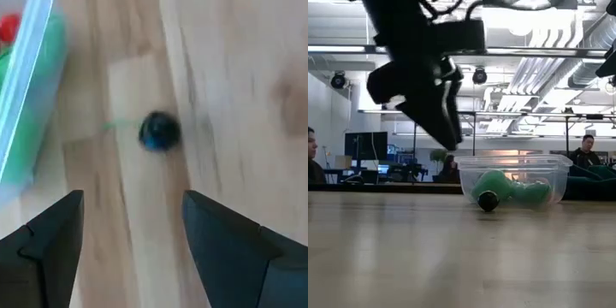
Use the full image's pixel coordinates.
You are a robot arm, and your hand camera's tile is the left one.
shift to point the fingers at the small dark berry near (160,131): Right: 0.018 metres, then up: 0.012 metres
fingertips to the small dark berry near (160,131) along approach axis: 0.067 metres
